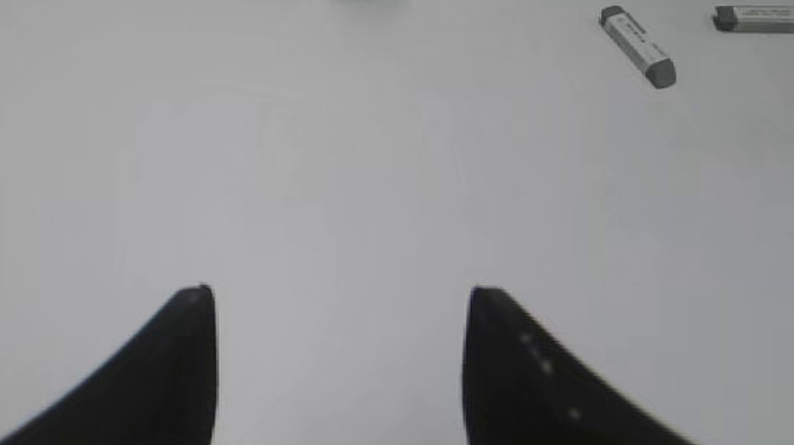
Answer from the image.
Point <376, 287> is 0.0 centimetres above the tabletop.
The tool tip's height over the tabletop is 22.3 centimetres.
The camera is 33.9 centimetres above the tabletop.
